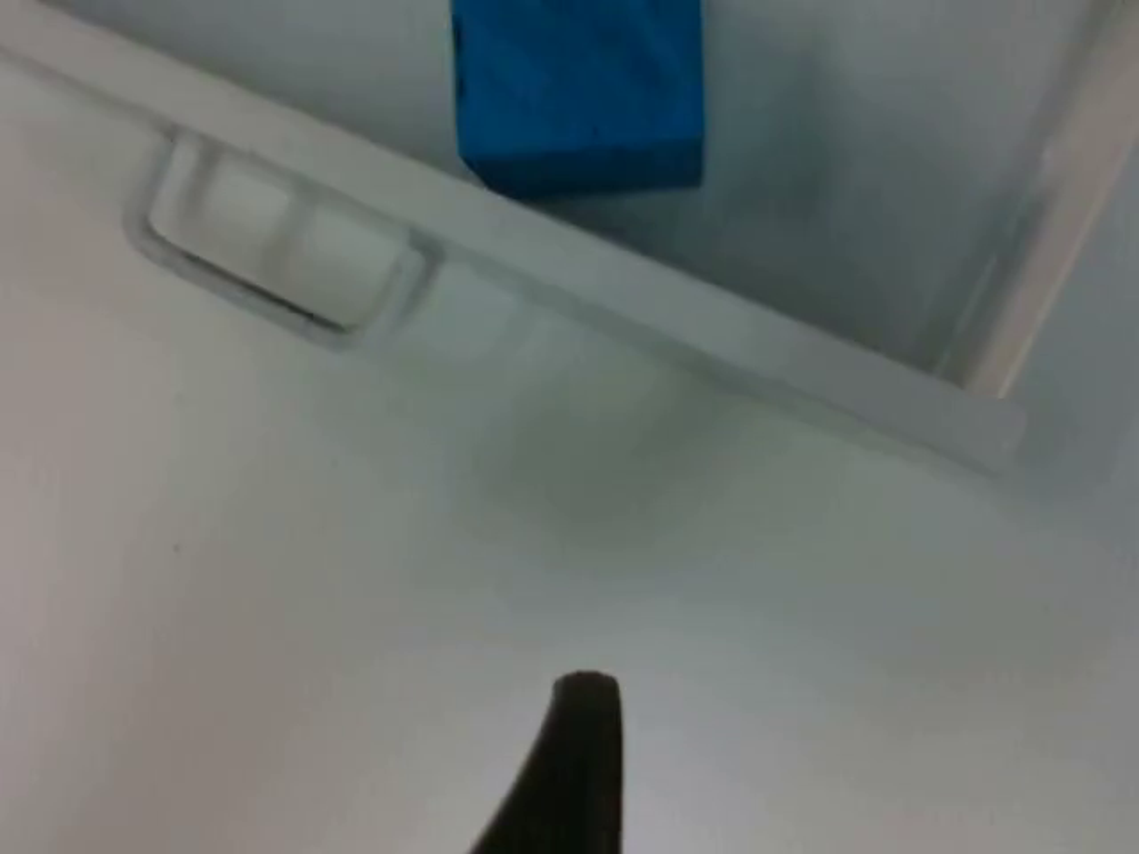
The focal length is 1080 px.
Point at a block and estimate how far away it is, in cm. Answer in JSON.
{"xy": [581, 88], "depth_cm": 21.2}
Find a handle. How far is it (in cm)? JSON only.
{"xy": [276, 249], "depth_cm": 27.4}
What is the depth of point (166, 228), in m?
0.278
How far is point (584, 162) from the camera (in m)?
0.226
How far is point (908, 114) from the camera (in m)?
0.267
